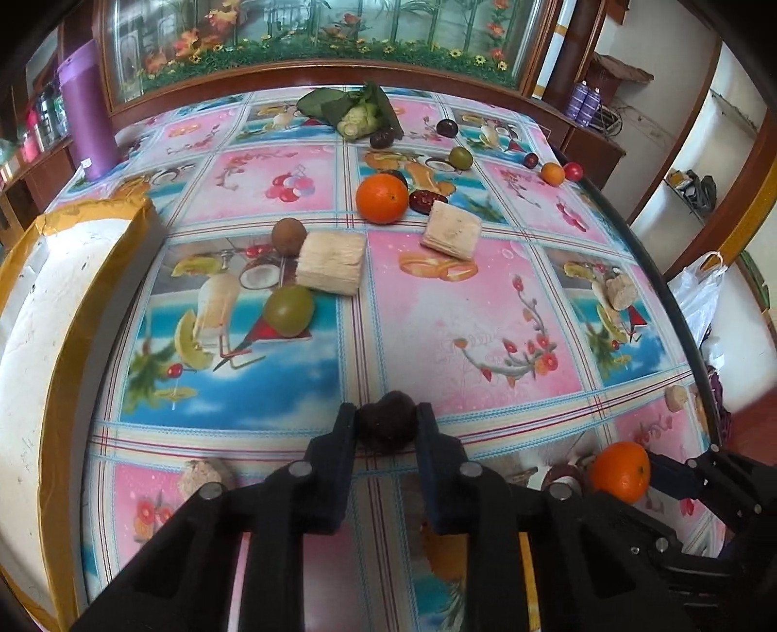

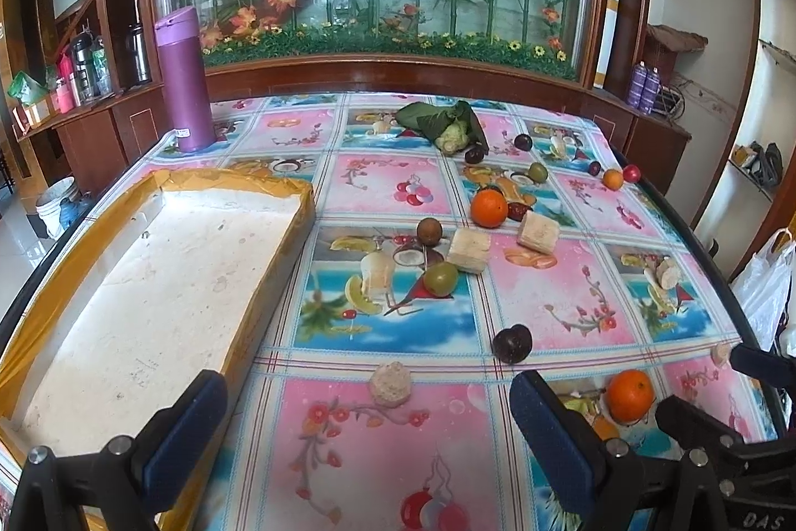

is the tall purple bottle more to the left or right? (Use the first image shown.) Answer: Right.
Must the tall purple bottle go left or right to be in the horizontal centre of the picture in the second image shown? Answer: Right.
